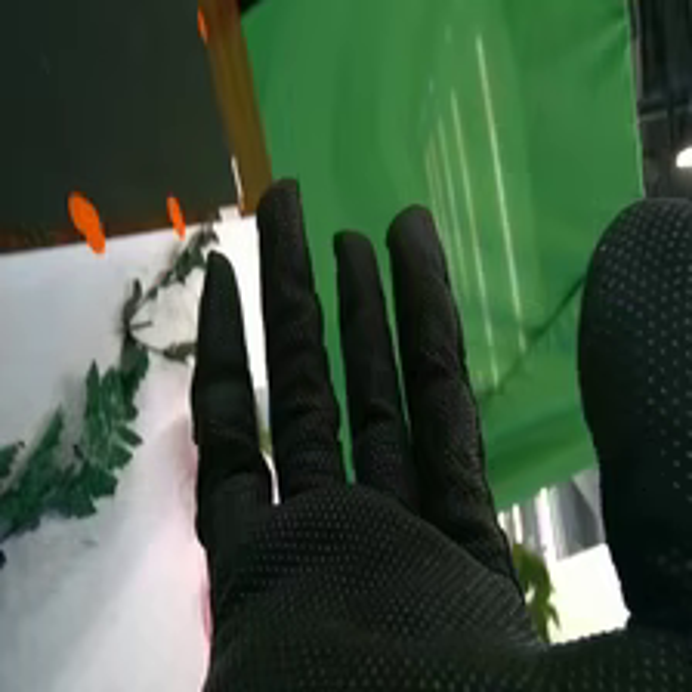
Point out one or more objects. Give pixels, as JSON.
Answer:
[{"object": "green cloth", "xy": [542, 186]}]

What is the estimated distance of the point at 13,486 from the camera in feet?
0.498

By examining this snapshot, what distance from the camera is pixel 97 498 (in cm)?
18.9

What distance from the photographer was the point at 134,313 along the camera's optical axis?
231 millimetres

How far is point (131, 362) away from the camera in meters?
0.221

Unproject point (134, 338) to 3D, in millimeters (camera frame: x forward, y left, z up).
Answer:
(228, 142, 2)

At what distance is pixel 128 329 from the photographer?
0.734ft

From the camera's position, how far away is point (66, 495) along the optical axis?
0.171 meters

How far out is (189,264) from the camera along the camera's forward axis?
298mm

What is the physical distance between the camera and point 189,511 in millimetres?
253

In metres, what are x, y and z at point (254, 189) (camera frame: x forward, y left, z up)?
(0.471, 0.128, 0.117)
